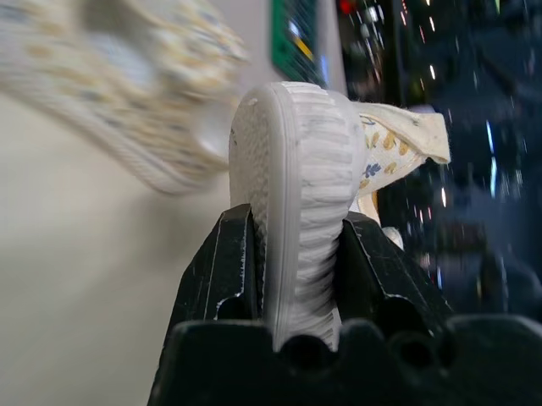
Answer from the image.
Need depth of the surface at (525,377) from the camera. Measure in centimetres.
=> 4.8
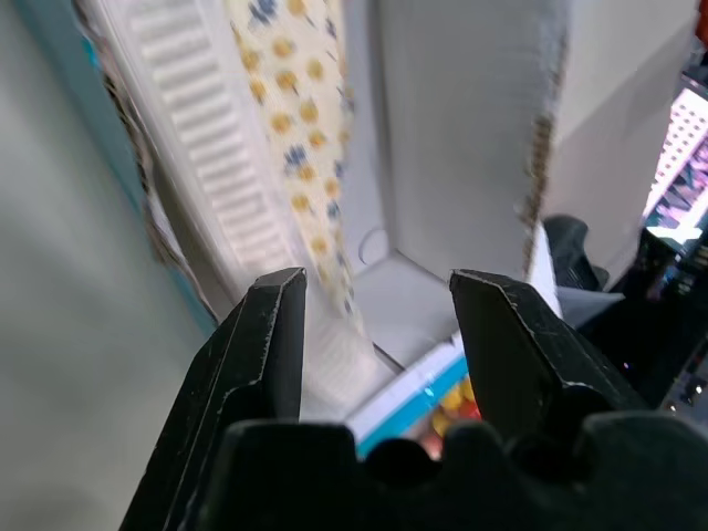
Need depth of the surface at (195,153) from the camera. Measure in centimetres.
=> 9.9
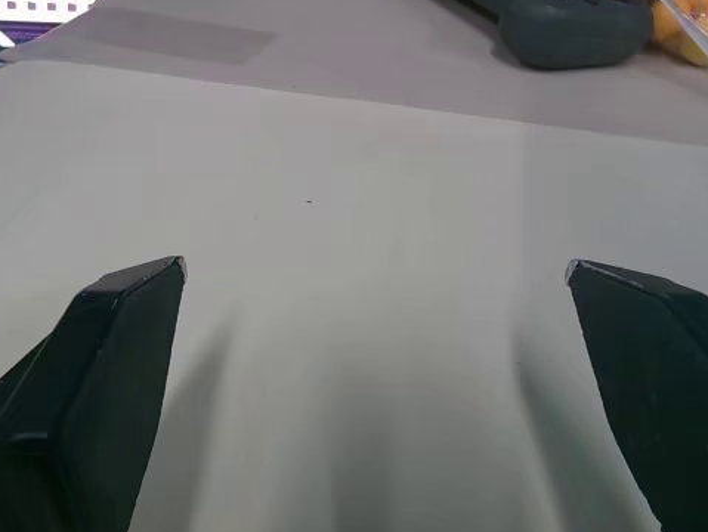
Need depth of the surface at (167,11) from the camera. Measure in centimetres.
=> 30.4
